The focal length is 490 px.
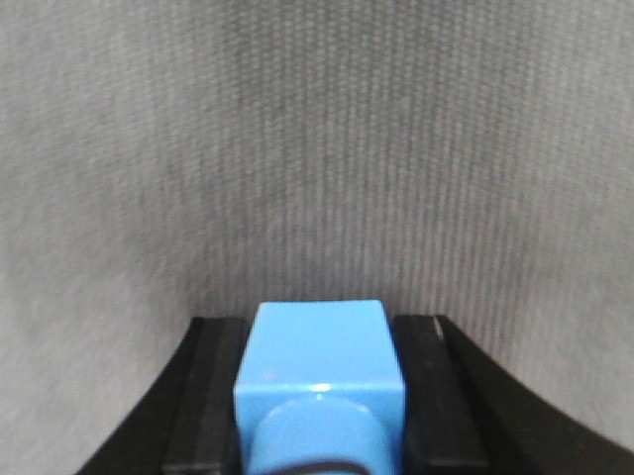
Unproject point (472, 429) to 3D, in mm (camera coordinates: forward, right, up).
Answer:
(77, 25, -33)

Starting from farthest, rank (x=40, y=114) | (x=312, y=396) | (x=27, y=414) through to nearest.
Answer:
1. (x=27, y=414)
2. (x=40, y=114)
3. (x=312, y=396)

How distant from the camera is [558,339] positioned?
11.6 centimetres

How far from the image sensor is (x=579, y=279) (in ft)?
0.364

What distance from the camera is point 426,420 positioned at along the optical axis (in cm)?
7.7

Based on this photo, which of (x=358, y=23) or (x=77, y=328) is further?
(x=77, y=328)

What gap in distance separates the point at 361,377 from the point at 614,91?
0.075 meters

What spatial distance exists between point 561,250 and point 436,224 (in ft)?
0.093

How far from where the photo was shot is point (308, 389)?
0.081 m

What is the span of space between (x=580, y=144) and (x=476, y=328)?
0.151 feet

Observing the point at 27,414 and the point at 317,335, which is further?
the point at 27,414

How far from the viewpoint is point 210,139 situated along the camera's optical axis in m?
0.103

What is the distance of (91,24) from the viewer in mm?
95

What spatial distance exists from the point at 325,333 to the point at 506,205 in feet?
0.158

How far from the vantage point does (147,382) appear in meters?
0.120

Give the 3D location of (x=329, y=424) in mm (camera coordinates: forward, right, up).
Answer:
(76, 3, -32)

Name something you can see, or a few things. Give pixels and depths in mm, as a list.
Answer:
- blue block (319, 351): 90 mm
- belt (317, 148): 103 mm

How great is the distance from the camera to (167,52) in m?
0.097
